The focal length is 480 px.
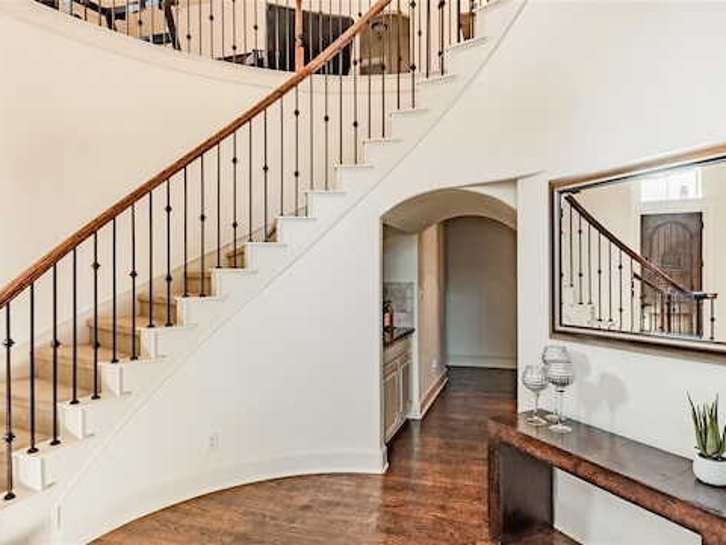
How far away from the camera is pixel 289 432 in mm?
3325

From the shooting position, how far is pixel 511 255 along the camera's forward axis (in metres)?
6.95

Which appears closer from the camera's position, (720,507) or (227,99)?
(720,507)

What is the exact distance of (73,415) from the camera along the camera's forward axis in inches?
98.8

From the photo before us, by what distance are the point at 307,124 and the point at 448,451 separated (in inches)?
121

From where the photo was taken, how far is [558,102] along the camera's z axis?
2465 mm

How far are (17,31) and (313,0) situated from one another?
3.11 m

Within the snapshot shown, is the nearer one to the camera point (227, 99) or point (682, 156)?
point (682, 156)

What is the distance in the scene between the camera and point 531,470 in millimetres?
2510

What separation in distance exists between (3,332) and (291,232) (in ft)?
6.57

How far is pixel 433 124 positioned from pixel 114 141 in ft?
8.07

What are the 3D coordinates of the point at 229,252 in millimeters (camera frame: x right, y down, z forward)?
(-1169, -179, 4217)

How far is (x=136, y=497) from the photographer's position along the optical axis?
8.92ft

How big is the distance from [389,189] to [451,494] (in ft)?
6.70

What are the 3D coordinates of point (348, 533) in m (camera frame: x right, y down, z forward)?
(-0.07, 1.40, 2.55)

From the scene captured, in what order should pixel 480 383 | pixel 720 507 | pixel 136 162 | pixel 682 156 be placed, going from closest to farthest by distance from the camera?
pixel 720 507 → pixel 682 156 → pixel 136 162 → pixel 480 383

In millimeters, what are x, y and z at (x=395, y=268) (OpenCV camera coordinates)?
(327, -37, 4698)

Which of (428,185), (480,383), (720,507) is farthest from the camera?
(480,383)

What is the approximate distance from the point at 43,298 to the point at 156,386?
126 centimetres

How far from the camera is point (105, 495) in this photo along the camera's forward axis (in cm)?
257

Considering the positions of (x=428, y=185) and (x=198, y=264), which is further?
(x=198, y=264)

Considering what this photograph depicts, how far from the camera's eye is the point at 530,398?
2.77 m

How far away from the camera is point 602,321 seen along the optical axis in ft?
7.61
